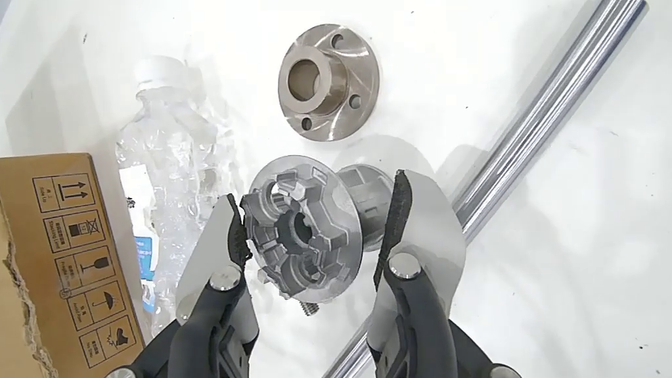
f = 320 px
Operator: How wide should I open the fingers to get around the flanged metal spool @ <329, 79>?
Robot: roughly 1.8 in
Operator: How far does the camera sit from the flanged metal spool @ <329, 79>?
Robot: roughly 5.2 in
